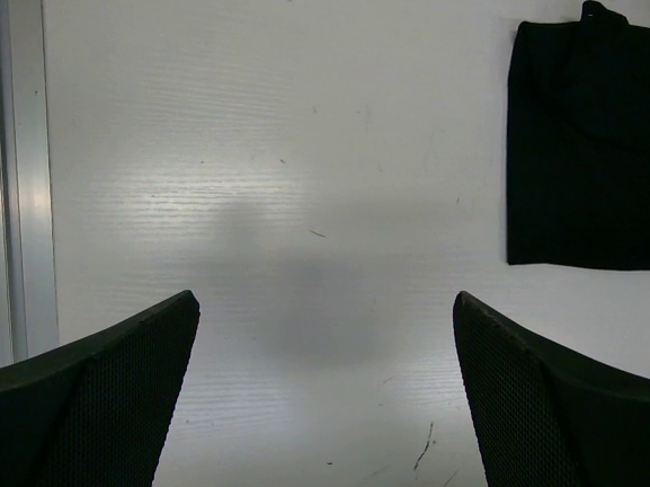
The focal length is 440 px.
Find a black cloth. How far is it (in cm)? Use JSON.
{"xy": [604, 191], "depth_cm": 37.4}
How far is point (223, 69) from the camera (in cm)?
30.2
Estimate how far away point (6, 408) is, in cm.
6.4
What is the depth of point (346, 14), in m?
0.318
